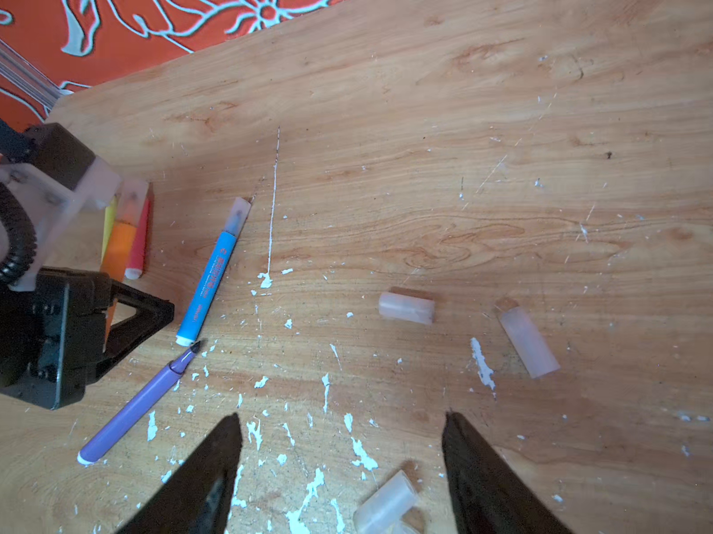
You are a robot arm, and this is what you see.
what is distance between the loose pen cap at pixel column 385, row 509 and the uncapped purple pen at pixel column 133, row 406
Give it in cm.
Roughly 20.8 centimeters.
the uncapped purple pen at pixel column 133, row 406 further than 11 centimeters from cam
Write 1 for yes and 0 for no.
1
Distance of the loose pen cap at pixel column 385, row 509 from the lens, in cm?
Roughly 16.7 centimeters from the viewpoint.
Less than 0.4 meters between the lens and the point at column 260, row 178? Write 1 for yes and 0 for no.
1
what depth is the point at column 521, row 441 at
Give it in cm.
Roughly 17.0 centimeters.
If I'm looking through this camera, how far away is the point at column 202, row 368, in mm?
243 millimeters.
